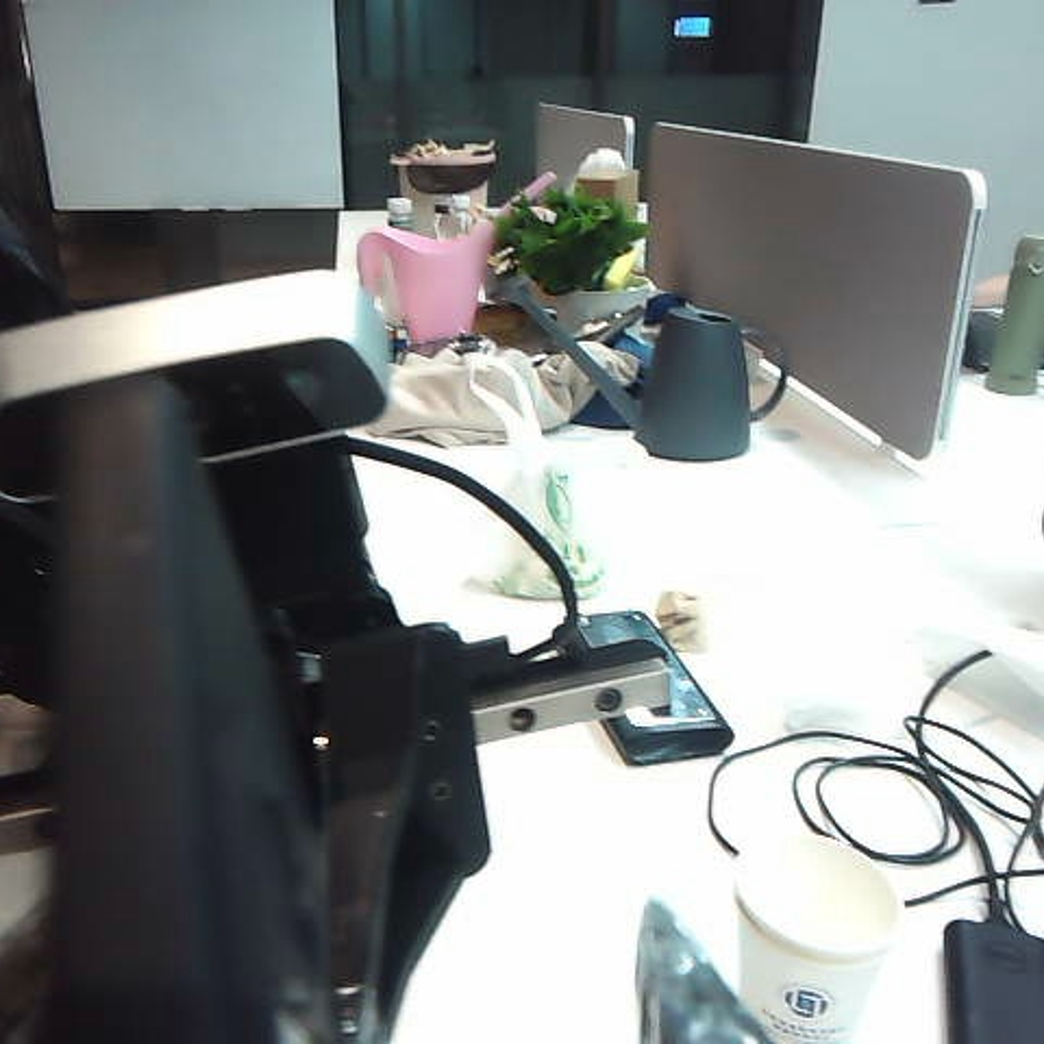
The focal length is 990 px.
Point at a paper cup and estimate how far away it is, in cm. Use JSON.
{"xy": [810, 936], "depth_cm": 43.8}
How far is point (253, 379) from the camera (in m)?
0.17
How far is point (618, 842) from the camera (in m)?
0.62
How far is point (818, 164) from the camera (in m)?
1.34
